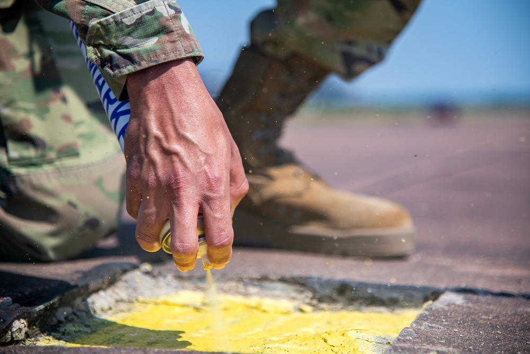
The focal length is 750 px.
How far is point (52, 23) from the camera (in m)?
0.779
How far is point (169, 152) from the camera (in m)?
0.544
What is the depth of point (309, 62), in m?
0.885
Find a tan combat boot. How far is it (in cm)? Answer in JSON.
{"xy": [290, 183], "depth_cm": 94.0}
